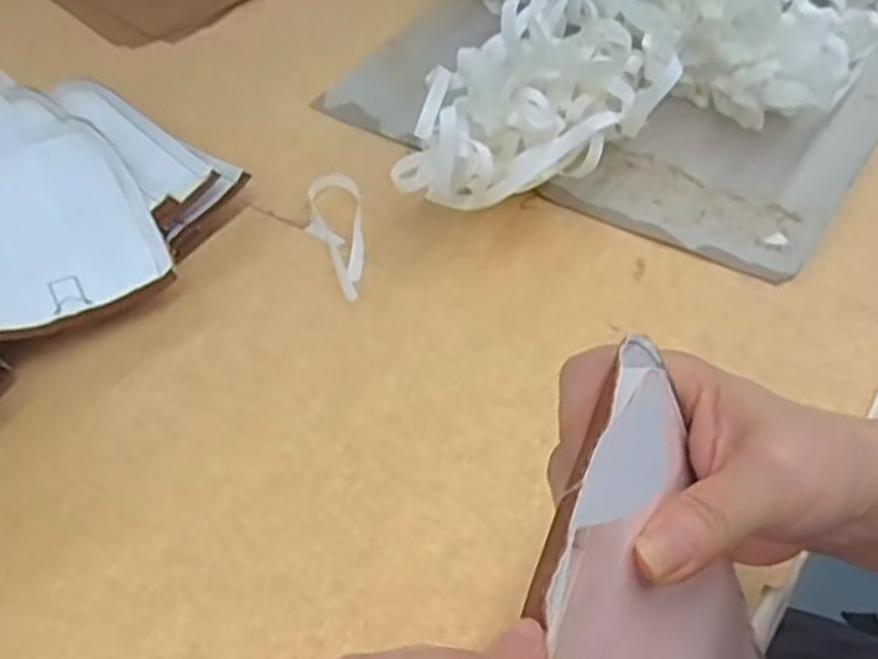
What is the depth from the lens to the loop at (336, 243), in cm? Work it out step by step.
Opposite edges: (336, 173), (348, 302)
Real span parallel to the image plane ≈ 8.2 cm
Span in pixels = √((348 - 336)² + (302 - 173)²) = 130 px
Focal length ≈ 820 px
Distance from the camera = focal length × real span / span in pixels = 820 × 8.2 / 130 = 51.7 cm
